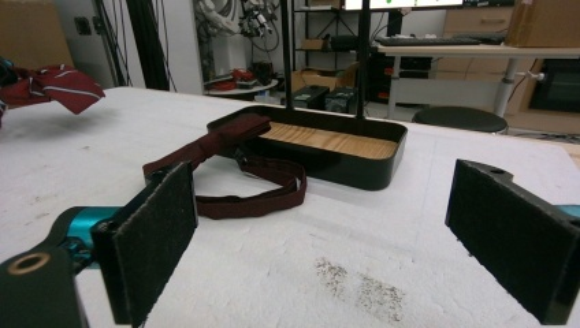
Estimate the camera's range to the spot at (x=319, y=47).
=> 3.06m.
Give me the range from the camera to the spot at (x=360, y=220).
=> 0.21m.
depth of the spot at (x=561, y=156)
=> 0.31m.
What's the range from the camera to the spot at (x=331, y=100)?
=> 1.79m.
